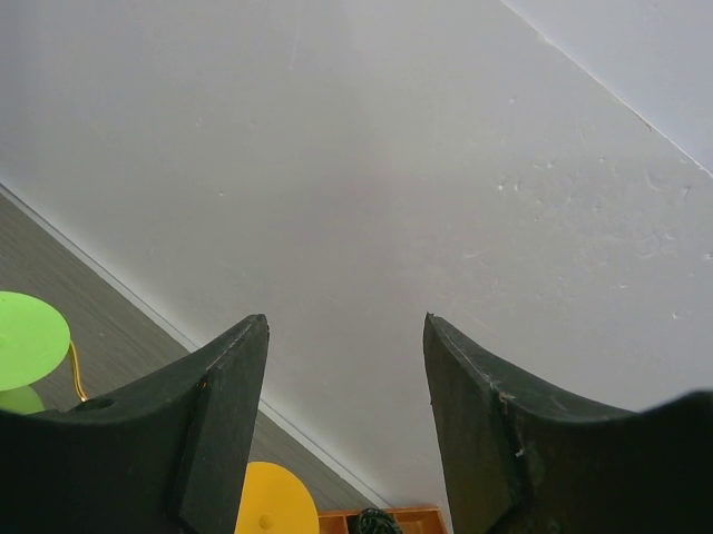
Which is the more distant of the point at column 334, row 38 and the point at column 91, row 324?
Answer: the point at column 91, row 324
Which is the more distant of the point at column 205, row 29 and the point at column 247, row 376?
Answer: the point at column 205, row 29
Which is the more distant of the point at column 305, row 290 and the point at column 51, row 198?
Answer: the point at column 51, row 198
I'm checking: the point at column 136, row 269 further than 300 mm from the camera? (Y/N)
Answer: Y
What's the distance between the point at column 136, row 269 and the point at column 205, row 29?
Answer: around 360 mm
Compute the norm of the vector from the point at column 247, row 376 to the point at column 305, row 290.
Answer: around 451 mm
